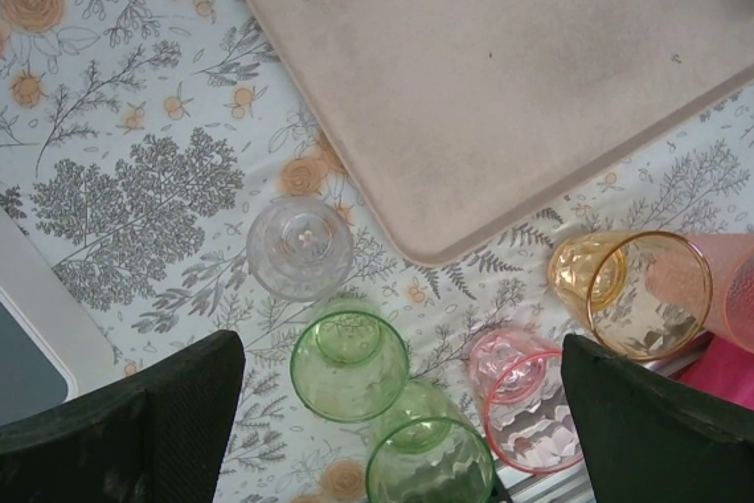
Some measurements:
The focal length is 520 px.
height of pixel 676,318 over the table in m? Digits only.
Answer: 0.074
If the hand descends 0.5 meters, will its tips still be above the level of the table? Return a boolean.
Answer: false
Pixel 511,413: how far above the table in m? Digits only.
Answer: 0.018
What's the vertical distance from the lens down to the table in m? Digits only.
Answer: 0.383
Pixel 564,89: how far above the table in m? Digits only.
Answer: 0.000
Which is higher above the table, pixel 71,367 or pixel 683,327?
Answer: pixel 683,327
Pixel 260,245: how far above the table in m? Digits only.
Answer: 0.022
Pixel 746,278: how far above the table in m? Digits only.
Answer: 0.036
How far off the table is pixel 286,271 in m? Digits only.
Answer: 0.027
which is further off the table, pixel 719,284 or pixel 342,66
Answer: pixel 719,284
